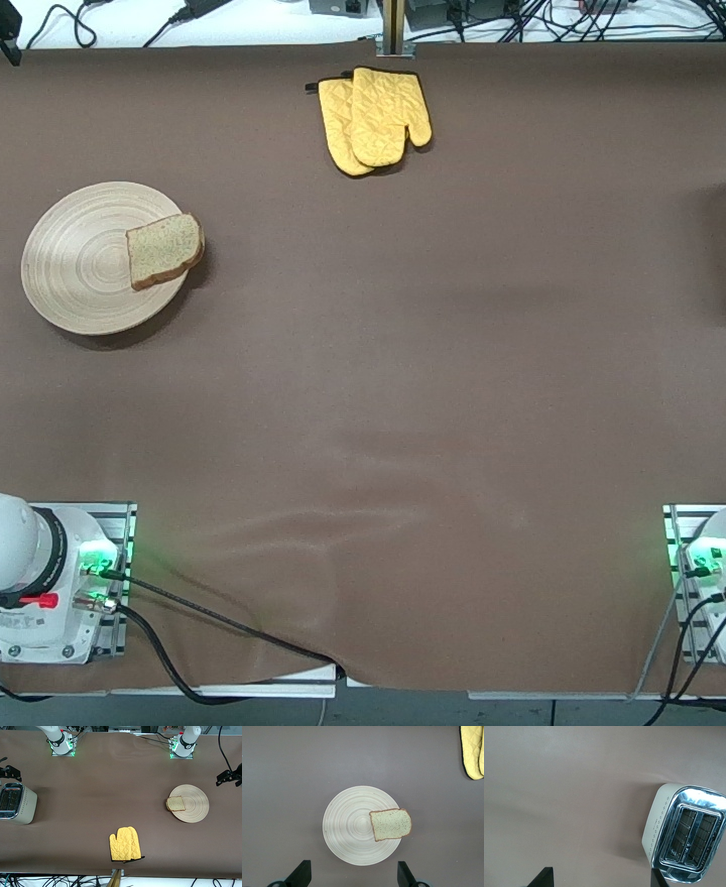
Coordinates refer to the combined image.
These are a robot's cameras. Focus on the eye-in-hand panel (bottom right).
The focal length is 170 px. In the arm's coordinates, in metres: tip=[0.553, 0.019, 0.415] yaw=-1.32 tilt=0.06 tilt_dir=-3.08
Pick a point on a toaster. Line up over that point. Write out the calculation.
Toaster: at (686, 832)
Going straight down, the gripper lands at: (611, 807)
Gap right in the image ~ 0.193 m
Gap up in the image ~ -0.041 m
Image right, in the arm's axes = (cos(yaw), sin(yaw)) = (cos(-1.32), sin(-1.32)) = (0.248, -0.969)
Image up, in the arm's axes = (-sin(yaw), cos(yaw)) = (0.969, 0.248)
Move = gap right * image right + gap up * image up = 0.193 * (0.248, -0.969) + (-0.041) * (0.969, 0.248) = (0.008, -0.197) m
Goal = tip + move = (0.553, 0.019) + (0.008, -0.197) = (0.561, -0.178) m
Length of the move = sqrt(0.008**2 + (-0.197)**2) = 0.197 m
Lined up before moving (within 0.02 m)? 0.197 >= 0.02, so no
